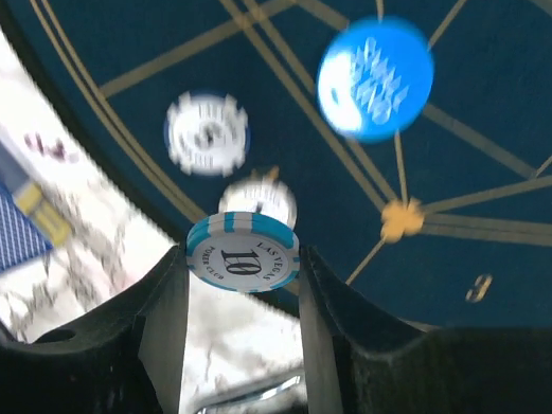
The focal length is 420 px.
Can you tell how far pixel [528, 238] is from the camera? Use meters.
0.231 meters, roughly.
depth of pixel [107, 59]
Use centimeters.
That's 17.3 centimeters.
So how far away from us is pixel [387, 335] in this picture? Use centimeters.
Around 7.2 centimeters.
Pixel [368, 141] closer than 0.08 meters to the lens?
No
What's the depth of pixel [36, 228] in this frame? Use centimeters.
It's roughly 19.7 centimeters from the lens.
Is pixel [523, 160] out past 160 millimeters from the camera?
Yes
